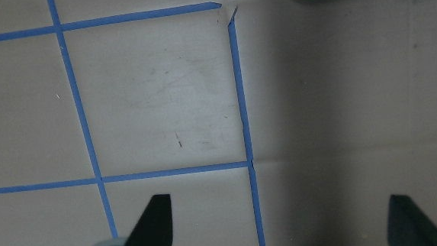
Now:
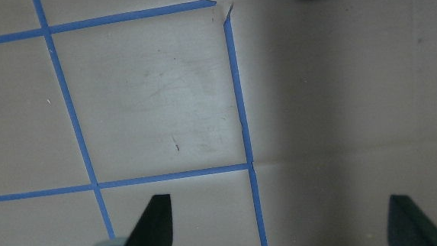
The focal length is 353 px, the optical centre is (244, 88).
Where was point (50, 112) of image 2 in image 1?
[59, 107]
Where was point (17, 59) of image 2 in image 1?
[29, 55]
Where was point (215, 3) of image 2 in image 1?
[220, 5]
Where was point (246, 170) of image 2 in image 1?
[246, 168]
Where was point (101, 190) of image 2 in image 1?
[105, 184]
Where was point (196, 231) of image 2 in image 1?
[196, 227]
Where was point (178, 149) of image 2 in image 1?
[180, 145]
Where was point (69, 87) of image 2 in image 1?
[78, 83]
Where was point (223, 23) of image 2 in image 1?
[228, 24]
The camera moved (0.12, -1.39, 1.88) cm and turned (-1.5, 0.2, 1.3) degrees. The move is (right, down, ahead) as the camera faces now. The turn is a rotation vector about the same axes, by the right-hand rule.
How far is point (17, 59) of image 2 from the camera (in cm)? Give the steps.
Same point in image 1: (29, 55)
Lens distortion: small
With the camera's turn undone = (29, 55) rotated by (1.5, -0.2, -1.3) degrees = (26, 51)
Disparity in x = 26 − 17 = 9 px, too small to triangulate
Depth ≈ 48.0 cm
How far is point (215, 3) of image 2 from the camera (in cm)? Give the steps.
Same point in image 1: (220, 5)
Lens distortion: small
With the camera's turn undone = (220, 5) rotated by (1.5, -0.2, -1.3) degrees = (217, -4)
Disparity in y = -4 − 3 = -7 px, too small to triangulate
Depth ≈ 45.6 cm
